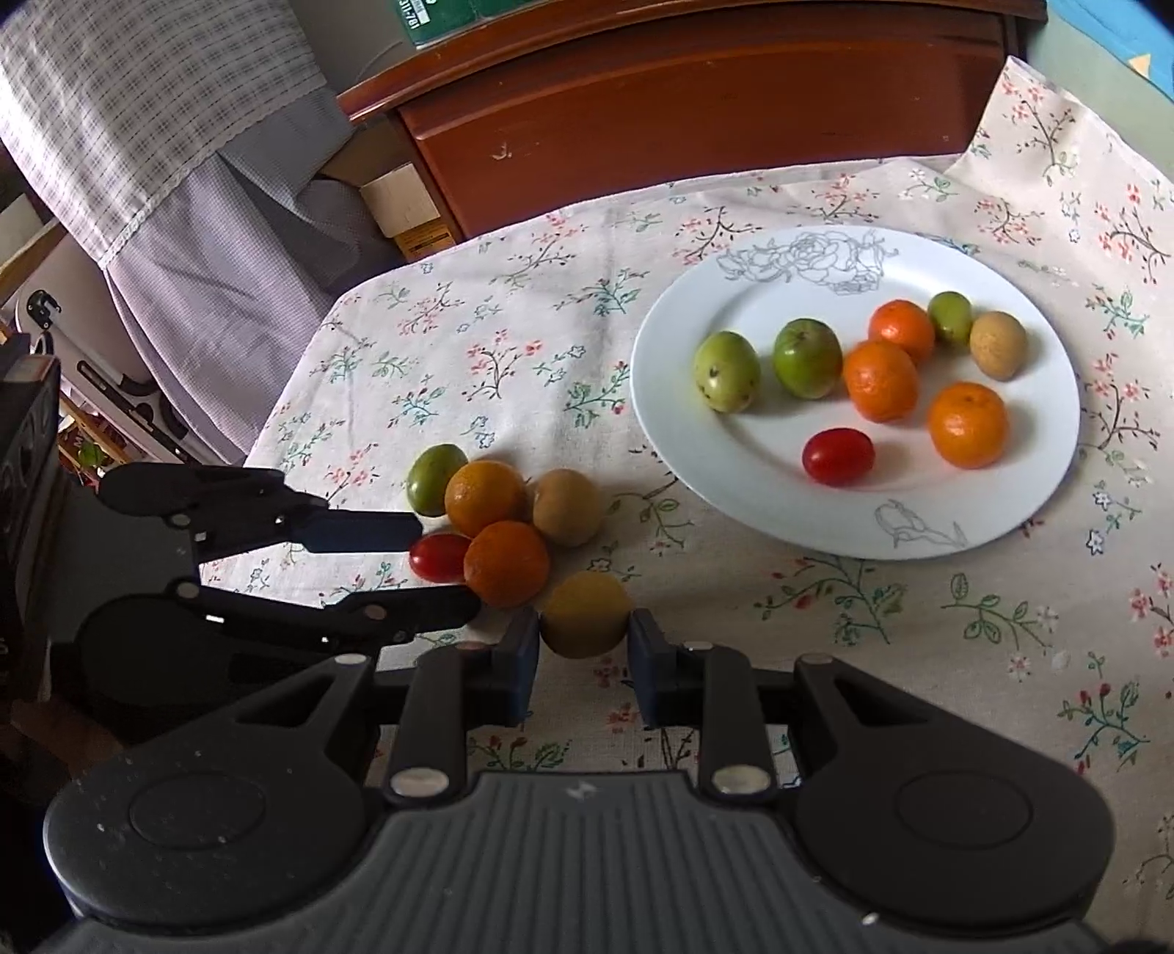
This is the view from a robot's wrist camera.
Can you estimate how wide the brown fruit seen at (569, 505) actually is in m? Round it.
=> 0.03 m.
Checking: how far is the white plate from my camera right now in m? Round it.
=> 0.16 m.
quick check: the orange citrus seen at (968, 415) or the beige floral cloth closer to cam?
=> The orange citrus.
